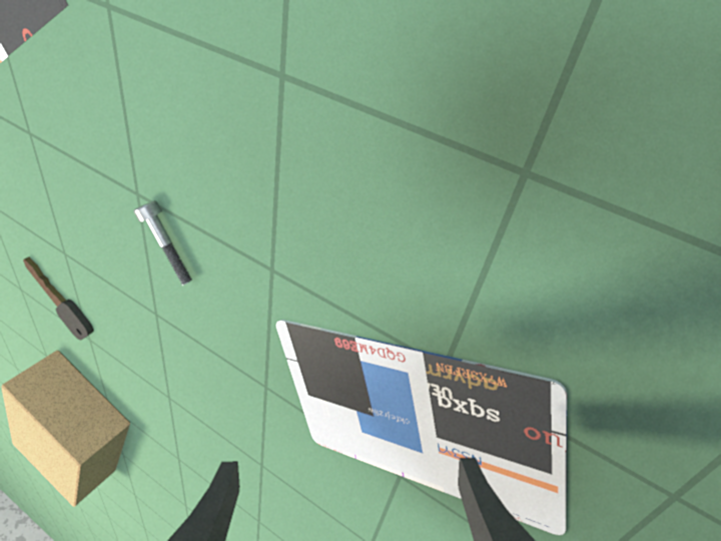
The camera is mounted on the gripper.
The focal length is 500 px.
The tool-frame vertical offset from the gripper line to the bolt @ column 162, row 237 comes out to 4 centimetres up.
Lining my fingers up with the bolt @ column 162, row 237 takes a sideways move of 6 centimetres left.
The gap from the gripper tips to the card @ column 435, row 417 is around 3 centimetres.
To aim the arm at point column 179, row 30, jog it 4 centimetres left and 10 centimetres up.
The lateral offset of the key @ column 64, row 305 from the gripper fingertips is 13 centimetres left.
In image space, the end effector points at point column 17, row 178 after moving up.
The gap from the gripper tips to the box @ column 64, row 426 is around 22 centimetres.
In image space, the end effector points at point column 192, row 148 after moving up.
